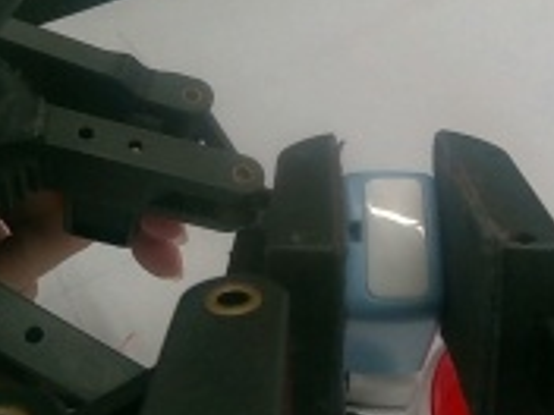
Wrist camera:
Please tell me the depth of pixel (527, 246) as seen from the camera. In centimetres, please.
7.0 centimetres, roughly.
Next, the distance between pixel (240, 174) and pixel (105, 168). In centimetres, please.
Roughly 2.8 centimetres.
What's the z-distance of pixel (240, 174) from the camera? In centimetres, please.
15.0 centimetres, roughly.
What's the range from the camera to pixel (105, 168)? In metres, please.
0.143 metres.
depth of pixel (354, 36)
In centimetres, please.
Somewhere near 39.8 centimetres.
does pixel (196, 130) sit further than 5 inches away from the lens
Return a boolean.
true
